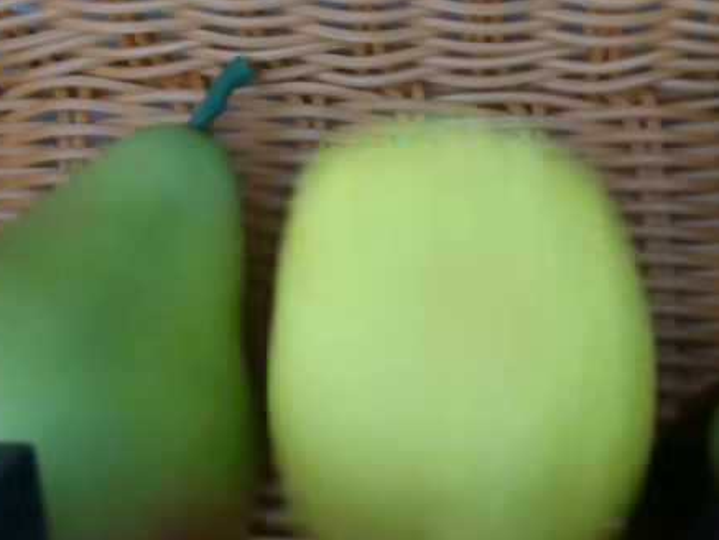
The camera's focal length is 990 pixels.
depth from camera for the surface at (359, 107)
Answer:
About 0.241 m
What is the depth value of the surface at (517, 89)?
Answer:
About 0.238 m
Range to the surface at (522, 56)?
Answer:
About 0.233 m
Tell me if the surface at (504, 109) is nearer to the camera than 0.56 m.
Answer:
Yes
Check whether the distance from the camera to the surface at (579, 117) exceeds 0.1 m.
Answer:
Yes
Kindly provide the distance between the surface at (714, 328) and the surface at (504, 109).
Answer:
About 0.070 m
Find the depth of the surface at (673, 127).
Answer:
About 0.236 m
